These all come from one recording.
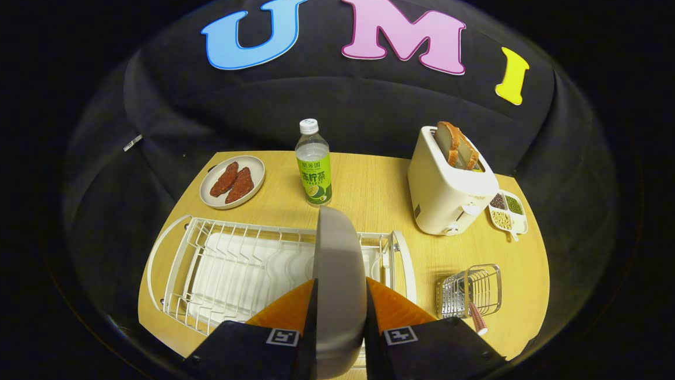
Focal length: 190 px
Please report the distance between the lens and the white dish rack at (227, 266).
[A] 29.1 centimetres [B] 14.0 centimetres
A

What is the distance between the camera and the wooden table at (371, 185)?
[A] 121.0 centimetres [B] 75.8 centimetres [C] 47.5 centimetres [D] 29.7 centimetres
C

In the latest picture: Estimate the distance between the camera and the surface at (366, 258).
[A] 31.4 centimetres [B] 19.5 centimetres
A

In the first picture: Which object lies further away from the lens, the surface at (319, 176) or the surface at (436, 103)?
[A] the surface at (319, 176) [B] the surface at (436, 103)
B

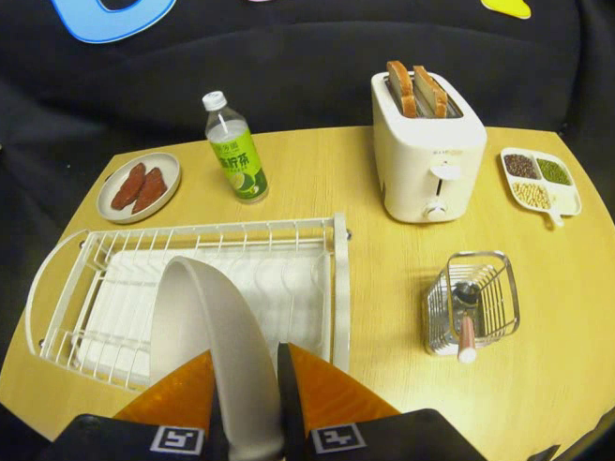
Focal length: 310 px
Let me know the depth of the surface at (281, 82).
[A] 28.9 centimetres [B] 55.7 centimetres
B

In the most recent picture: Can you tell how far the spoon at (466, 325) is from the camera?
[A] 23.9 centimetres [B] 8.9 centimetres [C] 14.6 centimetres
A

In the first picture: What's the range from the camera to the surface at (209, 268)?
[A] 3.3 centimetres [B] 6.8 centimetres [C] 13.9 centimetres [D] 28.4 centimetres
D

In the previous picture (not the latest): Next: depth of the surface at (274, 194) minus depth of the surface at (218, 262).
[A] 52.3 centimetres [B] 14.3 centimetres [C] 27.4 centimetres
B

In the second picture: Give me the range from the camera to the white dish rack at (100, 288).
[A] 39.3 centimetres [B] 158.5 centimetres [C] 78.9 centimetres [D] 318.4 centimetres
A

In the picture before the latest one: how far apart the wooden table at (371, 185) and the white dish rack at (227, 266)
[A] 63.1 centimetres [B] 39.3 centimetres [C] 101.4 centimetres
B

